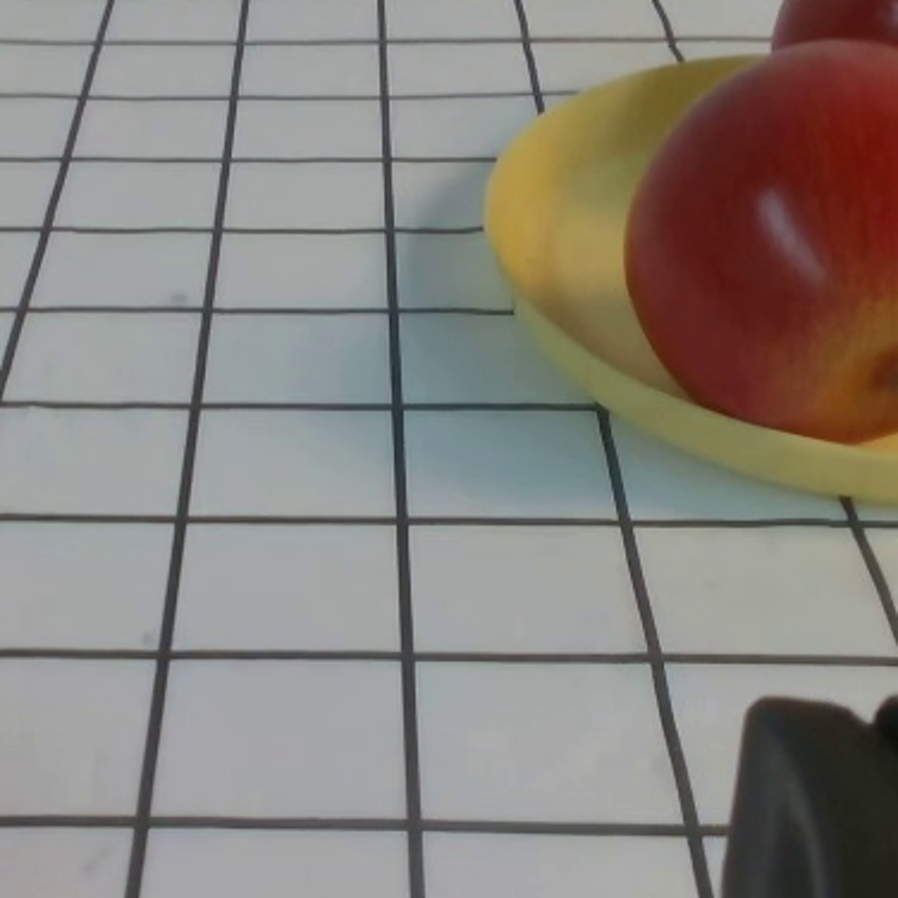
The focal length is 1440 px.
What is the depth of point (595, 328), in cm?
35.5
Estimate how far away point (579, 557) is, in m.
0.30
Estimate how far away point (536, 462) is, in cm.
32.3
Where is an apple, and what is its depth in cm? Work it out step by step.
Pixel: (834, 230)
Endpoints: (791, 430), (875, 45)
Apparent size = √((875 − 791)² + (430 − 45)²) = 394 px
Physical size ≈ 7.8 cm
Distance from the camera = focal length × physical size / apparent size = 1440 × 7.8 / 394 = 28.5 cm
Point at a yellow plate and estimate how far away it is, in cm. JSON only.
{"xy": [562, 182], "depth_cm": 39.8}
